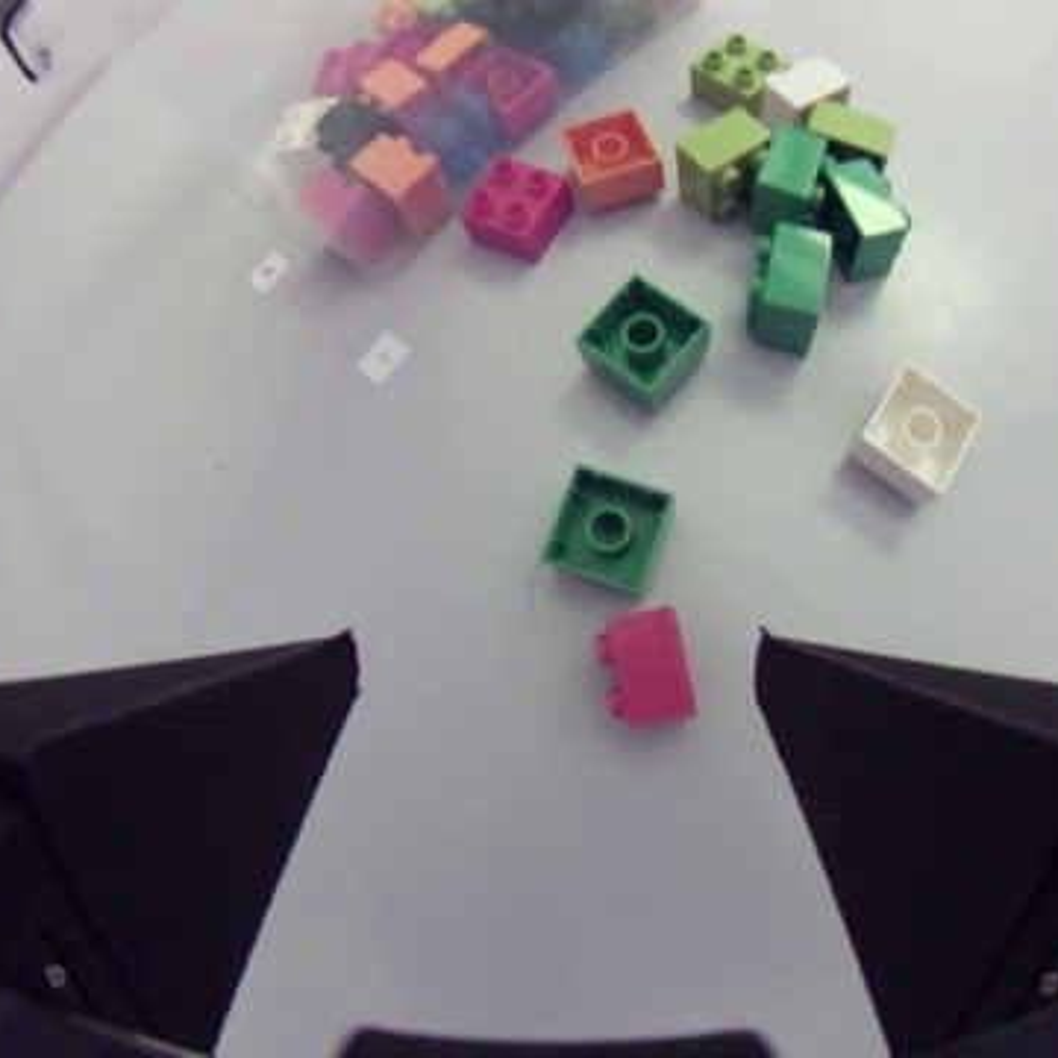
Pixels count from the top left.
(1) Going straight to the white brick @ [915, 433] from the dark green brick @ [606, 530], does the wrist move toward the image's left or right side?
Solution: right
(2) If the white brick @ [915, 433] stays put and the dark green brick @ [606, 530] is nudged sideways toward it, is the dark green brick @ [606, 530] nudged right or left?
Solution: right
